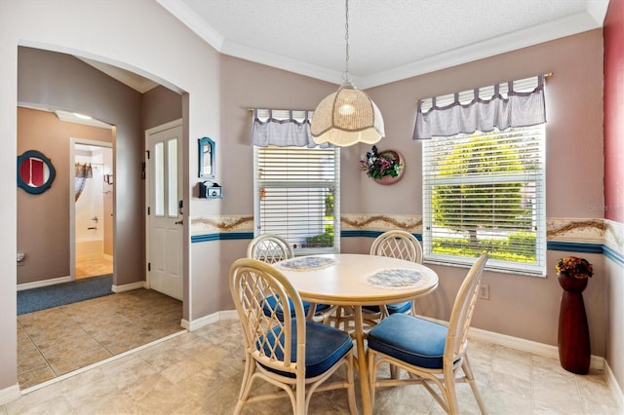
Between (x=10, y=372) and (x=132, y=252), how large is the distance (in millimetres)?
2421

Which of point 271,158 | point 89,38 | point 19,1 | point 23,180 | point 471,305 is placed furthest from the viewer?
point 23,180

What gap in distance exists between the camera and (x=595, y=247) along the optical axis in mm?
2174

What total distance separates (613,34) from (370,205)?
2.20 meters

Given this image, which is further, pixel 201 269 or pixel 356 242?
pixel 356 242

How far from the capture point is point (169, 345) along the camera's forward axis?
2465 millimetres

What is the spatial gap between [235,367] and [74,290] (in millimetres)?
3147

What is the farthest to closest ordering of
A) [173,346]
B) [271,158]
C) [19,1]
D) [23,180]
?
[23,180]
[271,158]
[173,346]
[19,1]

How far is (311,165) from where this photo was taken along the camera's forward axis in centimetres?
331

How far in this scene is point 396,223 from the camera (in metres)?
3.16

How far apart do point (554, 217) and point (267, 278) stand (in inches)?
92.4

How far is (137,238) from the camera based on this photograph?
4.09 metres

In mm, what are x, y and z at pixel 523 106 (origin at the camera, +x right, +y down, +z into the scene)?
(1692, -809, 2391)

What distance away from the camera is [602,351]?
2135 mm

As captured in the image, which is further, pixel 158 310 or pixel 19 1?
pixel 158 310

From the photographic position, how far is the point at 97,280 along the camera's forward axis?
4.46 m

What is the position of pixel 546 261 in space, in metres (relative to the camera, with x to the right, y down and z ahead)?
(1.86, 0.43, 2.37)

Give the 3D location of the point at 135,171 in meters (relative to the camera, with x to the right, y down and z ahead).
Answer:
(-2.42, -0.49, 4.08)

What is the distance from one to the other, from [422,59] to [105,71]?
3.70m

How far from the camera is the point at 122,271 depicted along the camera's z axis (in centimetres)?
392

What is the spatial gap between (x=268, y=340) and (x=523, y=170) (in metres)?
2.39

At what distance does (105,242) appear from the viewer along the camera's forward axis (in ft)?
20.4

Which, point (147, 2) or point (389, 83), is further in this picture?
point (389, 83)
